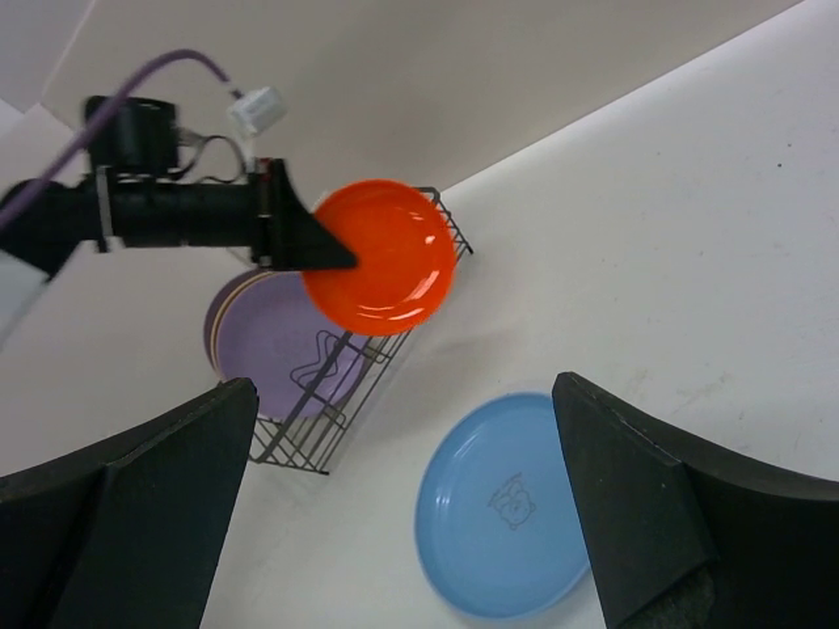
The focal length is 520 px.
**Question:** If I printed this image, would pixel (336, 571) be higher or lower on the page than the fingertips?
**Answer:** lower

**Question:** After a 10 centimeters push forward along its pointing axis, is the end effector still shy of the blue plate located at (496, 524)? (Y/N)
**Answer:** N

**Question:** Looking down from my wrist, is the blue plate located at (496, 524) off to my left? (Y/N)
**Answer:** N

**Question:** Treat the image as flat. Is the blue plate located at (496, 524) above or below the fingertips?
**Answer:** below

